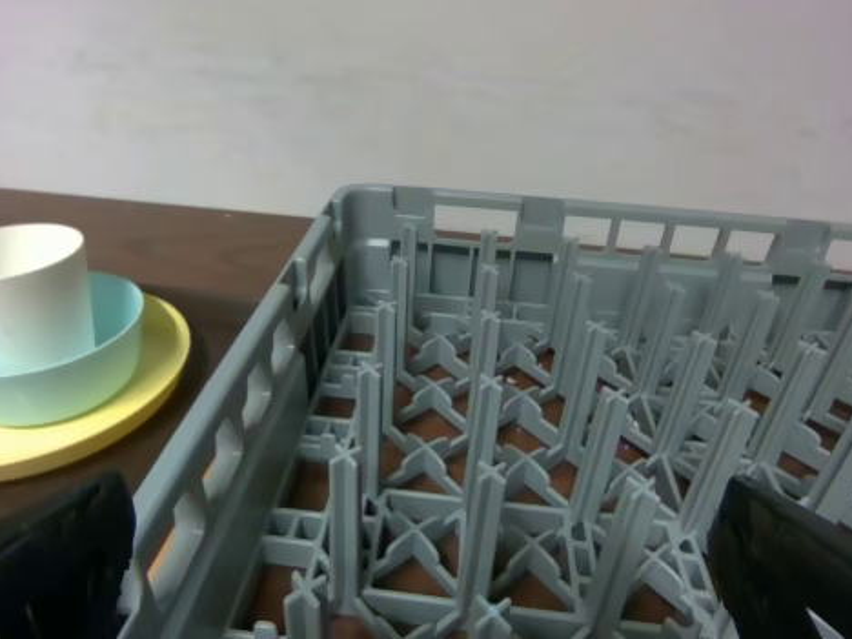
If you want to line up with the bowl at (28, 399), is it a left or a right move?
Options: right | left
left
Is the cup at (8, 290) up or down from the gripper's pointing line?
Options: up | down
down
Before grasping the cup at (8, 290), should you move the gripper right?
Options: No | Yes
No
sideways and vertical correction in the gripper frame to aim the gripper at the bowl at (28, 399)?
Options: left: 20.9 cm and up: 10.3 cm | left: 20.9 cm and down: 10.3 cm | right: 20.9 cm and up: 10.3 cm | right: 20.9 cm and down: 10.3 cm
left: 20.9 cm and down: 10.3 cm
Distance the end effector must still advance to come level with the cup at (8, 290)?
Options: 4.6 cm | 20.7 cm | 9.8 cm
20.7 cm
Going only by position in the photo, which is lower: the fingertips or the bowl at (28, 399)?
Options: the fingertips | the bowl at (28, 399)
the fingertips
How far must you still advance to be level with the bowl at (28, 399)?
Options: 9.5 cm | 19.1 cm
19.1 cm
